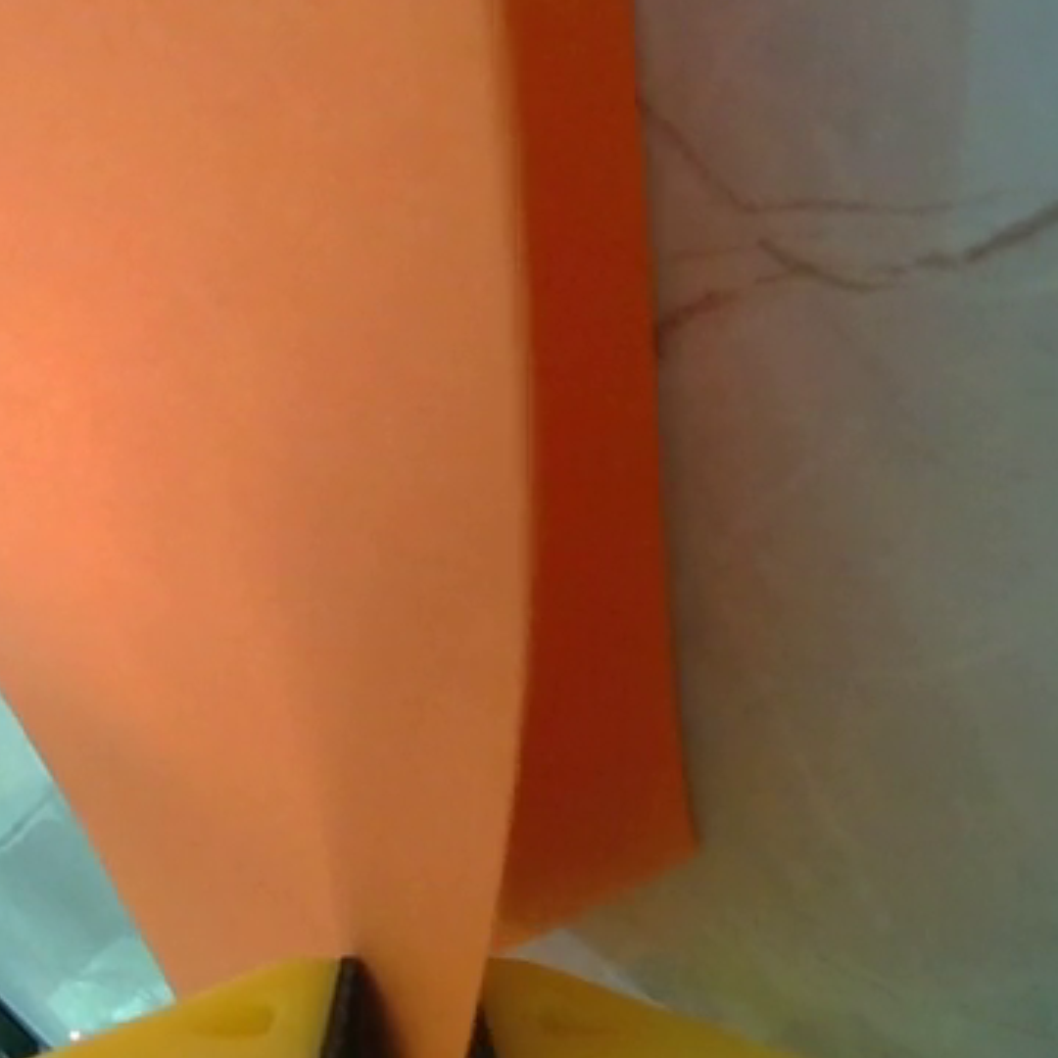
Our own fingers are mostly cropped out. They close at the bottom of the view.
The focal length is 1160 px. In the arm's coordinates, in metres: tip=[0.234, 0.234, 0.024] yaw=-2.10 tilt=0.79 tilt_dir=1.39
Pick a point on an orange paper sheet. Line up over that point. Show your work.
Orange paper sheet: at (180, 221)
Going straight down, the gripper lands at: (404, 1015)
Offset right in the image ~ -0.027 m
Offset up in the image ~ 0.057 m
Image right, in the arm's axes = (cos(yaw), sin(yaw)) = (cos(-2.10), sin(-2.10)) = (-0.505, -0.863)
Image up, in the arm's axes = (-sin(yaw), cos(yaw)) = (0.863, -0.505)
Move = offset right * image right + offset up * image up = -0.027 * (-0.505, -0.863) + 0.057 * (0.863, -0.505) = (0.063, -0.005) m
Target = tip + move = (0.234, 0.234) + (0.063, -0.005) = (0.297, 0.229) m
Length of the move = sqrt(0.063**2 + (-0.005)**2) = 0.063 m
Lined up before the move (within 0.02 m)? 0.063 >= 0.02, so no
